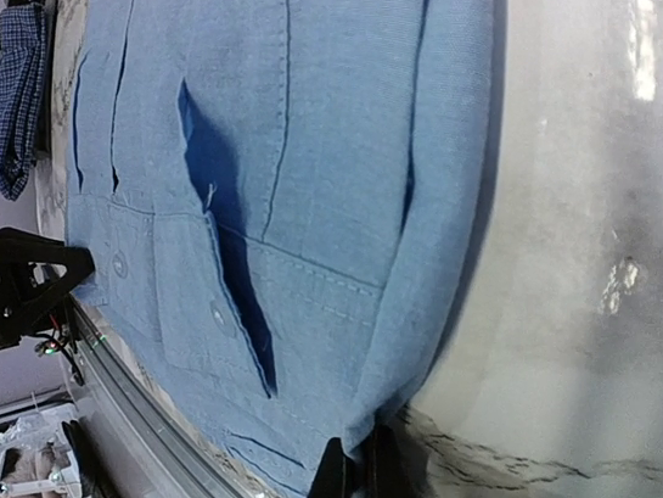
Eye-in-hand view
So how far away from us is the checked shirt located at [11, 88] in this picture, in cm? Digits only. Answer: 34.3
So how far away from us is the spot at [310, 252] in this picture, in cm? Digits only. Answer: 9.5
So how far away from us is the spot at [378, 38] in this picture, in cm? Digits only. Answer: 7.2
So how far away from us is the blue cloth located at [305, 99] in this picture, in cm? Digits only. Answer: 8.7
So how far away from us is the spot at [13, 196] in this picture, in cm? Digits only. Answer: 36.0
